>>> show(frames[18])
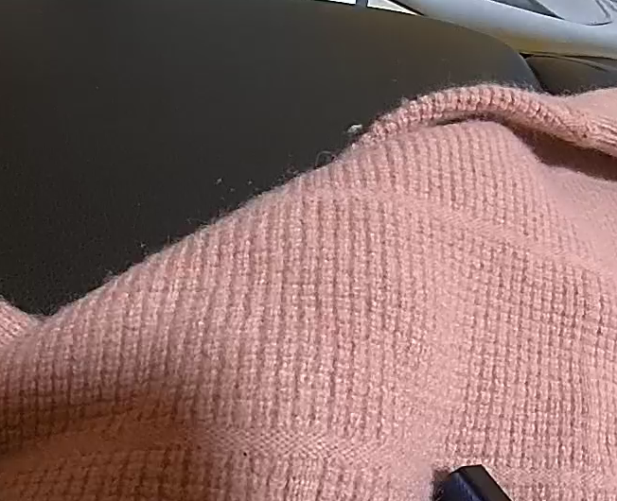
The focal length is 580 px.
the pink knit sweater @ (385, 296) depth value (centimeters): 11.6
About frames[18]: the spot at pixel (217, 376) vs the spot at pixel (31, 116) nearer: spot at pixel (217, 376)
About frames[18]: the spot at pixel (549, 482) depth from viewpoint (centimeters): 11.1
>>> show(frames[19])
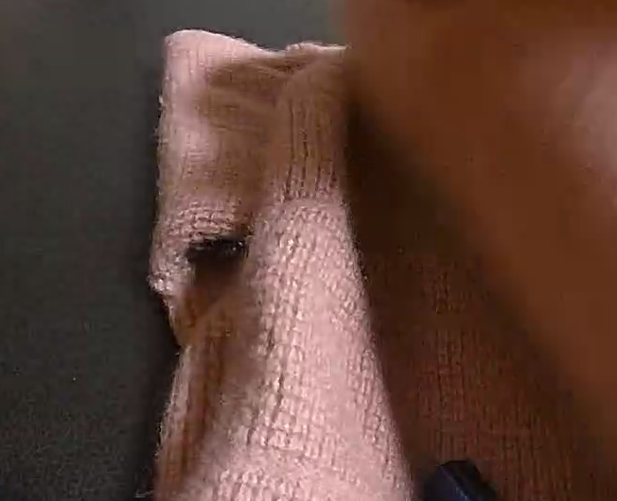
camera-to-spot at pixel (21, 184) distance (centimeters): 19.5
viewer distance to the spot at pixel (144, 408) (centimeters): 13.6
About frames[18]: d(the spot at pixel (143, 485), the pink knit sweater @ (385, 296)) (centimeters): 5.9
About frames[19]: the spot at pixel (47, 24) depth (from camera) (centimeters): 32.3
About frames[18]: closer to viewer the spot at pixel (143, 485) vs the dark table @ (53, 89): spot at pixel (143, 485)
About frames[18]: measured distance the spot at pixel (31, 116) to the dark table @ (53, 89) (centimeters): 2.0
